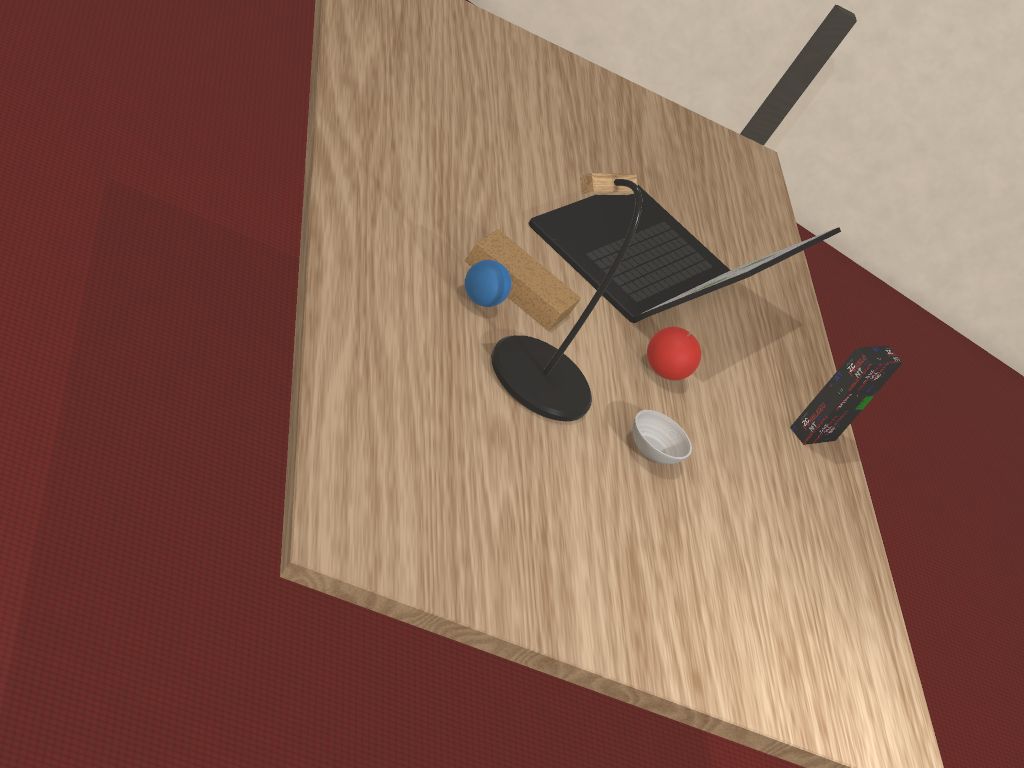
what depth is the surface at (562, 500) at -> 2.65 metres
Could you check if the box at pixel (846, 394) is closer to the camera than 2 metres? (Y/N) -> N
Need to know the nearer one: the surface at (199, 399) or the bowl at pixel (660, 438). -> The bowl at pixel (660, 438)
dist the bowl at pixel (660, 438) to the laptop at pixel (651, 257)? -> 0.46 metres
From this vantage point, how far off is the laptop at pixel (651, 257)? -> 3.23 metres
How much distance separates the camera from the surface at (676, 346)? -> 2.96 metres
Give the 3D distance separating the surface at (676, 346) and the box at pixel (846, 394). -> 0.27 metres
